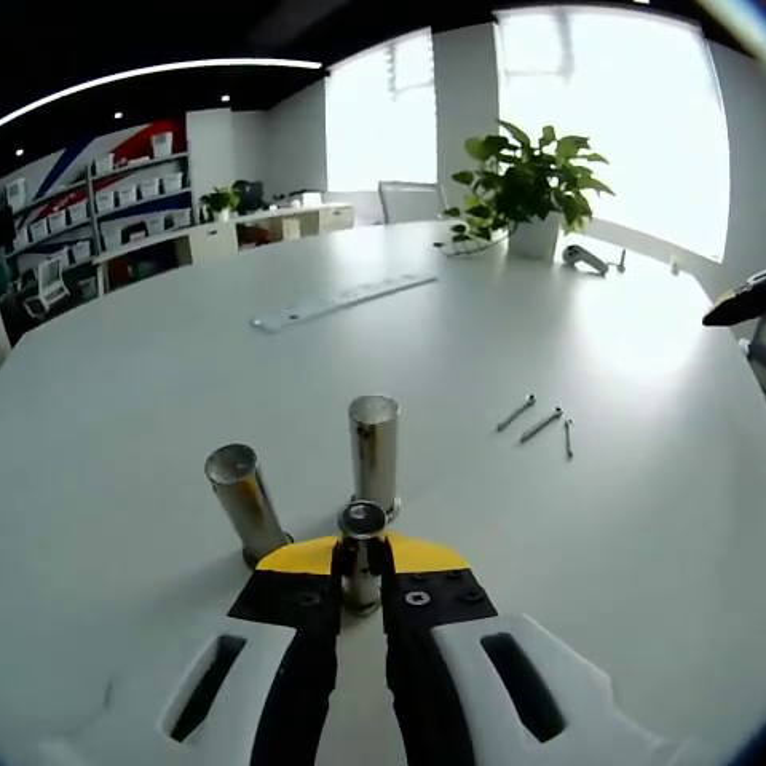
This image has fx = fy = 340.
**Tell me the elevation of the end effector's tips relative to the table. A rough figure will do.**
3 centimeters

